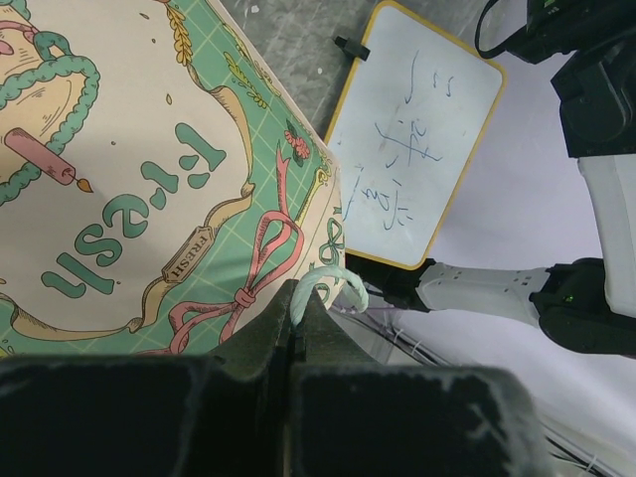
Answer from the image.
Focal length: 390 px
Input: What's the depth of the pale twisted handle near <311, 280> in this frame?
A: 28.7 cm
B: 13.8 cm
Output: B: 13.8 cm
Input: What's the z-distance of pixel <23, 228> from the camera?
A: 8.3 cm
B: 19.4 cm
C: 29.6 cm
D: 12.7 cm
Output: D: 12.7 cm
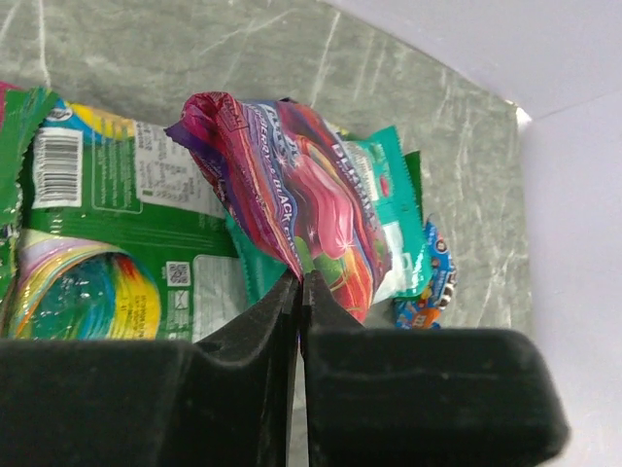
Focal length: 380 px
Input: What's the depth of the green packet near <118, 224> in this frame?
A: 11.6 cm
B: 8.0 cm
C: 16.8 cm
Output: C: 16.8 cm
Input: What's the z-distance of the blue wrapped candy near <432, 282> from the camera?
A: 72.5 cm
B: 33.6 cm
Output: B: 33.6 cm
